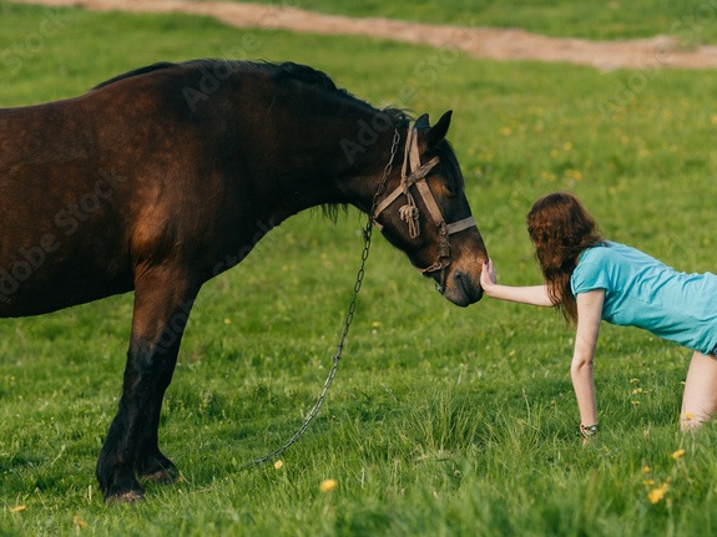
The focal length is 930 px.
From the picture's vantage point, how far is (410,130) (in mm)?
6117

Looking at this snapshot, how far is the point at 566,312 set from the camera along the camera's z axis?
572cm

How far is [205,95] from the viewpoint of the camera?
6040 mm

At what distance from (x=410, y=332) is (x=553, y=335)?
1.42m

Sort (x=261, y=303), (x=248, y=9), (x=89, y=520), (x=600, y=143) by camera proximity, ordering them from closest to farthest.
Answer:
1. (x=89, y=520)
2. (x=261, y=303)
3. (x=600, y=143)
4. (x=248, y=9)

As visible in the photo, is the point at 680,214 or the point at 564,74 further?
the point at 564,74

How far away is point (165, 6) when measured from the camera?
28.5m

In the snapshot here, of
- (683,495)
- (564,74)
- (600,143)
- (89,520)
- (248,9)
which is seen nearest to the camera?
(683,495)

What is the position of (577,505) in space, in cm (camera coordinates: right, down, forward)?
(86, 93, 366)

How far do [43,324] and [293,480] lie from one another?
5656 millimetres

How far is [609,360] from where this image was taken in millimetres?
8128

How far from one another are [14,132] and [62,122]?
0.99ft

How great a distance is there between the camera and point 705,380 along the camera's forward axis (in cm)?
560

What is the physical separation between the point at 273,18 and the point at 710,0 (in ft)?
43.4

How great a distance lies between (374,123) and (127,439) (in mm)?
2619

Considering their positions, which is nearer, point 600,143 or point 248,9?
point 600,143

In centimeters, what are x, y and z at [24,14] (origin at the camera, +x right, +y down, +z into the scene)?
(-968, -736, 2670)

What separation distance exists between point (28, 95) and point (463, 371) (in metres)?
12.2

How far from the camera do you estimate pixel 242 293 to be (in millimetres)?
10823

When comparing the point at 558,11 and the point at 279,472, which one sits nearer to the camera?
the point at 279,472

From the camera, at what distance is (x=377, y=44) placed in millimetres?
24610

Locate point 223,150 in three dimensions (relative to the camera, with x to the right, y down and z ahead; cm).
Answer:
(-86, -76, 593)

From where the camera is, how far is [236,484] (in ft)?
17.7
